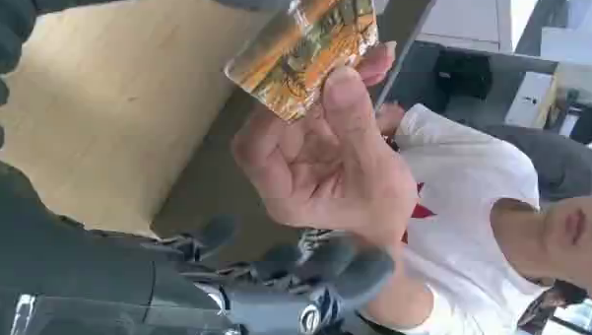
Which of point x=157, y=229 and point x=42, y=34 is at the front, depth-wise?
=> point x=42, y=34
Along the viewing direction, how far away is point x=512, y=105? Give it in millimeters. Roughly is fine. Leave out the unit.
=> 2167
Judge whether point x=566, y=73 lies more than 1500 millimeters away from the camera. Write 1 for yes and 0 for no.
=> 1
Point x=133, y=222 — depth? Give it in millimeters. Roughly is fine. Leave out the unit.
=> 485
